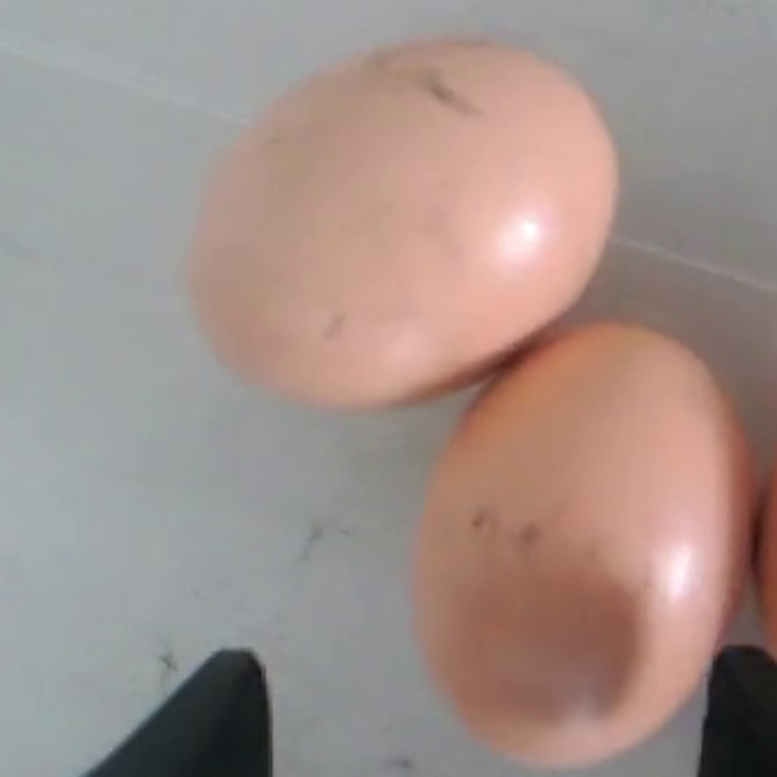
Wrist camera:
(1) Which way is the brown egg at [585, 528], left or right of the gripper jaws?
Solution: right
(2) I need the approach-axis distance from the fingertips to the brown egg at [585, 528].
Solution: around 2.0 centimetres
